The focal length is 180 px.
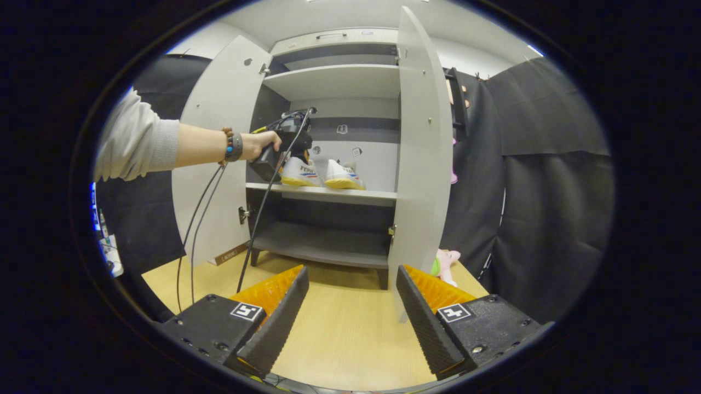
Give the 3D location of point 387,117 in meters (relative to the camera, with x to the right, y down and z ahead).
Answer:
(0.150, -0.392, 0.633)

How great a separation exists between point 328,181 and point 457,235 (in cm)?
89.4

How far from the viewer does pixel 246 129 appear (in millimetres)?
441

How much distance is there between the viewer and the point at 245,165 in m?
0.472

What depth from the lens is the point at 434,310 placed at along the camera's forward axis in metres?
0.074

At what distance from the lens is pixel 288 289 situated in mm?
104

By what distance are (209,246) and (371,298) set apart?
1.569 ft

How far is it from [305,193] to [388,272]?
46.5cm

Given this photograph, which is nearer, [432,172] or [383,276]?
[432,172]

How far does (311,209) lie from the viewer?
0.716 m

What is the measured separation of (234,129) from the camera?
0.387m

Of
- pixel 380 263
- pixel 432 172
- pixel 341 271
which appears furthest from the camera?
pixel 341 271

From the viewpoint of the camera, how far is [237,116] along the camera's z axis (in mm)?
382

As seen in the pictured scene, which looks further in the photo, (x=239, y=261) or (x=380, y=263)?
(x=239, y=261)

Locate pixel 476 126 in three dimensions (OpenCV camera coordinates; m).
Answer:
(0.781, -0.530, 0.785)

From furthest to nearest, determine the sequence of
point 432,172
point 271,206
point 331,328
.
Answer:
point 271,206, point 331,328, point 432,172

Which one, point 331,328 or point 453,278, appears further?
point 453,278

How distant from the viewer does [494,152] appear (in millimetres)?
776

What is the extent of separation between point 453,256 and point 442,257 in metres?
0.139

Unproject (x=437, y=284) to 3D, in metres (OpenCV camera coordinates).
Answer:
(0.062, 0.068, 0.101)

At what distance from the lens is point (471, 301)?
0.065 metres

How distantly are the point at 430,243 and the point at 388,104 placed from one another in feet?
2.234

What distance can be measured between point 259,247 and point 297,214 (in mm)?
277
